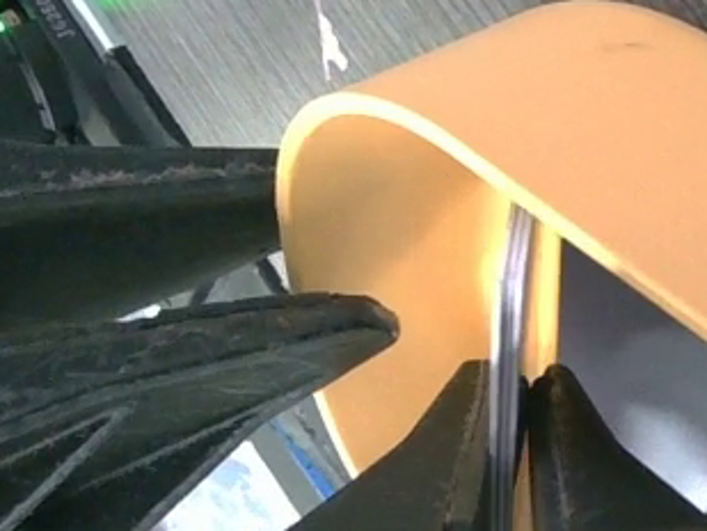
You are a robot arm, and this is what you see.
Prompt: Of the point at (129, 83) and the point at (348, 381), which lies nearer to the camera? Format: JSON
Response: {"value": "point at (348, 381)"}

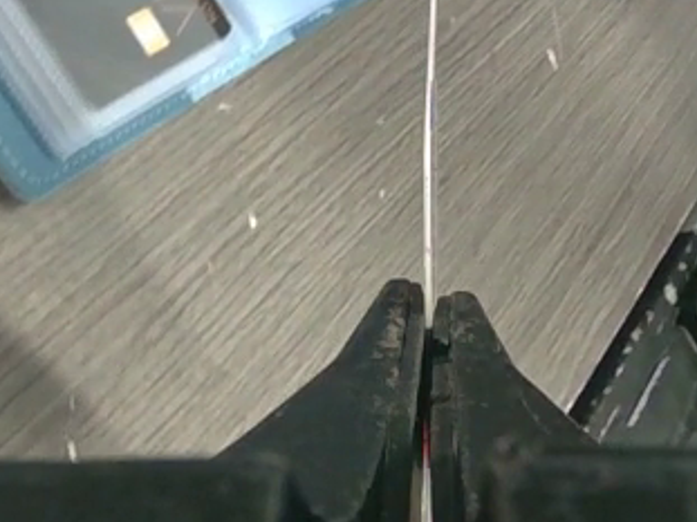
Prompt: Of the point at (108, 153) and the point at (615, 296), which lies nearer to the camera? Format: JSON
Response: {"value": "point at (108, 153)"}

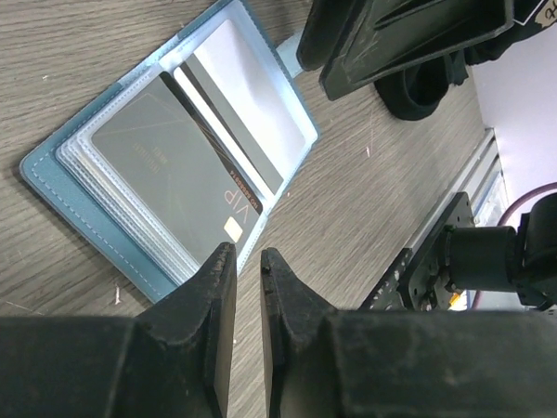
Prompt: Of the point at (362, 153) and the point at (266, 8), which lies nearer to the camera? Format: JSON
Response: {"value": "point at (266, 8)"}

